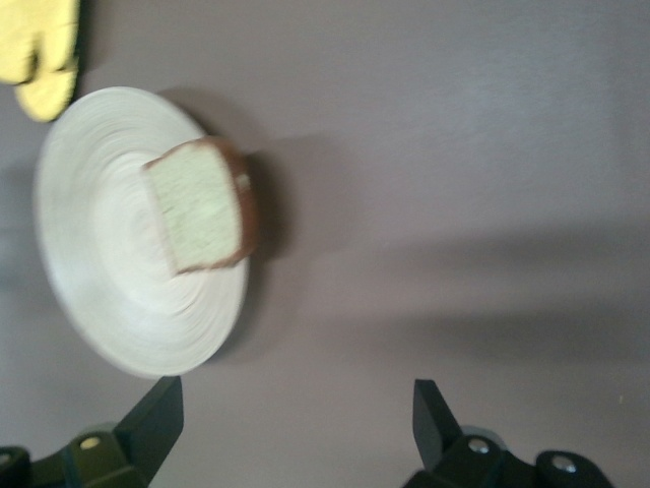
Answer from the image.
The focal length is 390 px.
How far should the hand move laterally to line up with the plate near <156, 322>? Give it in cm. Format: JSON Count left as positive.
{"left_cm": 18.5}
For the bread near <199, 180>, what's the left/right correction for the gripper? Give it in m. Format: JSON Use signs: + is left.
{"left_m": 0.101}
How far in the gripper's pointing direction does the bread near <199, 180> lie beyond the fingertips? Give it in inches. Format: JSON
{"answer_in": 7.7}
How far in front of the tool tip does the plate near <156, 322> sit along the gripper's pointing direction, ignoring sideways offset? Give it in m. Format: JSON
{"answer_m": 0.287}
